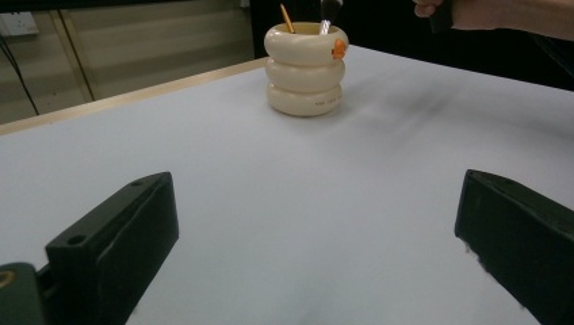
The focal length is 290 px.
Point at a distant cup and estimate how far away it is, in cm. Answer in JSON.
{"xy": [305, 67], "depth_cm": 33.9}
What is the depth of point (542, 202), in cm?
7.0
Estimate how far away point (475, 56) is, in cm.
83.6
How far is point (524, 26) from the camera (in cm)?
31.8
